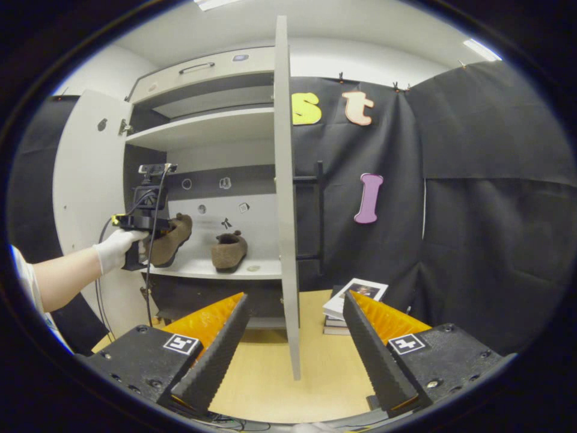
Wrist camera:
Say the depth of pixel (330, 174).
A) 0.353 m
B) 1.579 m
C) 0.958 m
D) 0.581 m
C) 0.958 m
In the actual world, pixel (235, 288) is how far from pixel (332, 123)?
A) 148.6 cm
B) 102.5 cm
B) 102.5 cm
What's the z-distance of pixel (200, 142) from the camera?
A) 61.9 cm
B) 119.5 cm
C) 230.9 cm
A) 61.9 cm
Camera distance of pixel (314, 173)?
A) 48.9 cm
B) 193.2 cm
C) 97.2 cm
C) 97.2 cm
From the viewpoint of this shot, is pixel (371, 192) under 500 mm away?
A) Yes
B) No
B) No
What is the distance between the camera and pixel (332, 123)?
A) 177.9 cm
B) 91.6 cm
B) 91.6 cm
